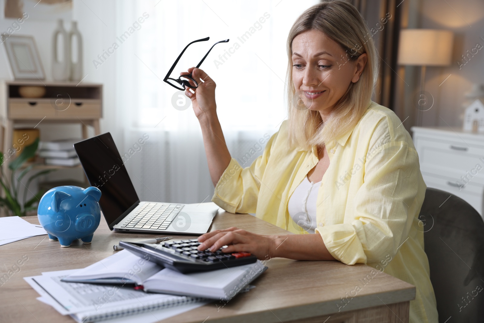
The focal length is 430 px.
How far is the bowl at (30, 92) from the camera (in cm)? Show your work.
Edge pixels: (18, 91), (45, 91)
Physical span: about 15.9 cm
Span in the image = 45 - 18 = 27 px
Depth = focal length * physical span / span in the image = 430 * 15.9 / 27 = 253.2 cm
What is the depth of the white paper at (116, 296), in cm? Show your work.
Edge pixels: (23, 278), (191, 300)
Physical span: about 26.6 cm
Span in the image = sqrt((191 - 23)^2 + (300 - 278)^2) = 169 px
Depth = focal length * physical span / span in the image = 430 * 26.6 / 169 = 67.7 cm
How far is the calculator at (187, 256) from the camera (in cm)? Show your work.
Edge pixels: (119, 242), (256, 261)
Physical span: about 24.7 cm
Span in the image = sqrt((256 - 119)^2 + (261 - 242)^2) = 138 px
Depth = focal length * physical span / span in the image = 430 * 24.7 / 138 = 77.0 cm
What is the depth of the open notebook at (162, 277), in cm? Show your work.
Edge pixels: (64, 278), (266, 268)
Physical span: about 33.7 cm
Span in the image = sqrt((266 - 64)^2 + (278 - 268)^2) = 202 px
Depth = focal length * physical span / span in the image = 430 * 33.7 / 202 = 71.7 cm
